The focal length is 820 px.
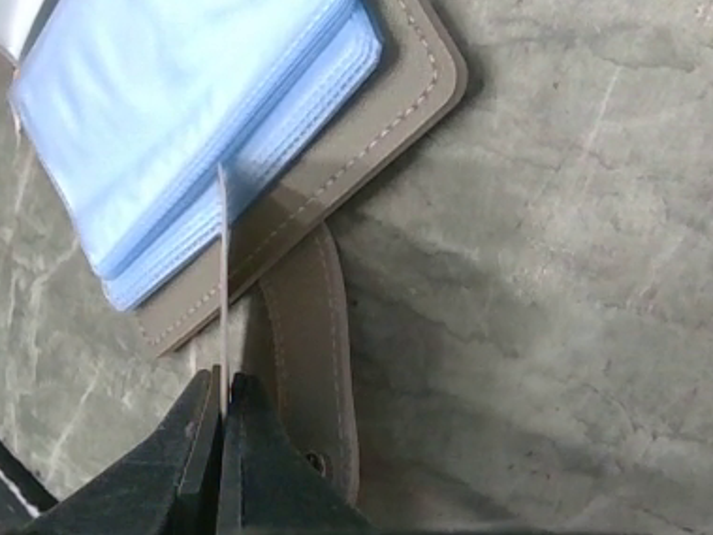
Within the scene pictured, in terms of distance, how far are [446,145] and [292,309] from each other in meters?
0.045

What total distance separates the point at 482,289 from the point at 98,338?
116 mm

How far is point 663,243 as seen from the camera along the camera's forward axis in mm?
118

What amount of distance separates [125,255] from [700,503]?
12.0 cm

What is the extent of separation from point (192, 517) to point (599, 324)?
7.1 centimetres

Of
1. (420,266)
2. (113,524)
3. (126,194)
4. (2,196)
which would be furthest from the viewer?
(2,196)

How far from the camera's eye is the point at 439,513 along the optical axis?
149 millimetres

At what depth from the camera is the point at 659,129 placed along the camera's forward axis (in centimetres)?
11.6

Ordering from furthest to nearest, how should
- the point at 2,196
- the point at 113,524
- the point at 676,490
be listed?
the point at 2,196
the point at 676,490
the point at 113,524

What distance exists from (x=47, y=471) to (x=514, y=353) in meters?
0.166

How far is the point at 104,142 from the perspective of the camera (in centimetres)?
17.2

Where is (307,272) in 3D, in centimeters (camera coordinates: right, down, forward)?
(-1.0, 0.1, 15.6)

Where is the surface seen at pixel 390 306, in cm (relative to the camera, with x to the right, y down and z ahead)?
(0.6, 0.7, 14.8)

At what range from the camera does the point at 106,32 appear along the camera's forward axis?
168 millimetres

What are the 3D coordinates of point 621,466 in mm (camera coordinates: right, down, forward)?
(39, 30, 126)

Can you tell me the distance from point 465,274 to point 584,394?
26 millimetres

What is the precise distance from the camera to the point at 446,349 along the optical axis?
14.2 cm

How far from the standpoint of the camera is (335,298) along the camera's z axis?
0.153 meters

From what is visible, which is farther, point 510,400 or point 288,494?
point 510,400

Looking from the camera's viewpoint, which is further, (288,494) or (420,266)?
(420,266)

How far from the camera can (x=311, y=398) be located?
15.6 cm

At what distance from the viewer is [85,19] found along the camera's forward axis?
173 mm
